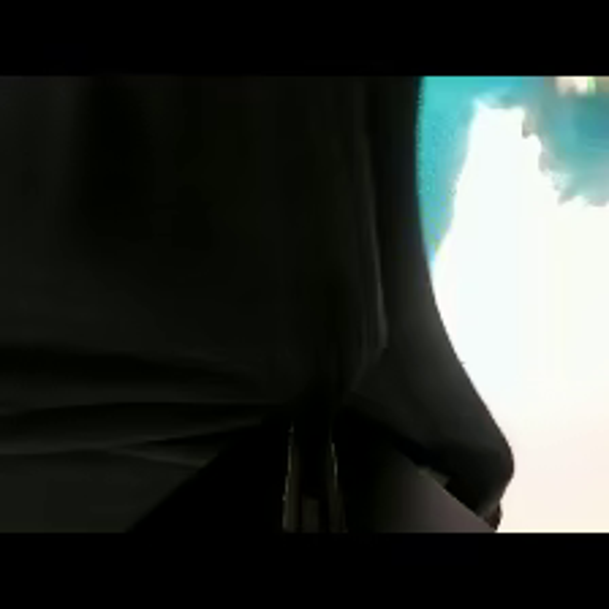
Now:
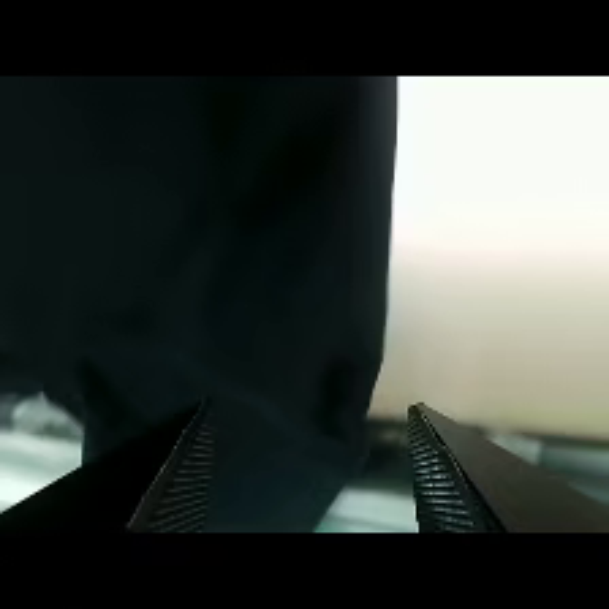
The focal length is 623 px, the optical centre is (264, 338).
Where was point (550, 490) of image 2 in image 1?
on the gripper
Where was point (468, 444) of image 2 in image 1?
on the gripper
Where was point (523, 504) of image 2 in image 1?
on the gripper
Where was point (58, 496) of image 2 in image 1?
on the gripper
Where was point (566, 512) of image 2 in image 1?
on the gripper
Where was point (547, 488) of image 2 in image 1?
on the gripper
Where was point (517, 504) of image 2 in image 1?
on the gripper
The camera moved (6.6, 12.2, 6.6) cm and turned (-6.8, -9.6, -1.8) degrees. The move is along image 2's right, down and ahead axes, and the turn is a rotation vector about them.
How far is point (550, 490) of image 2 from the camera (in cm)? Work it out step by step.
In image 1: it moves with the camera, so can't triangulate
Depth ~ 11.8 cm
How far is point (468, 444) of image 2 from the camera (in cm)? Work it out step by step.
In image 1: it moves with the camera, so can't triangulate
Depth ~ 14.6 cm
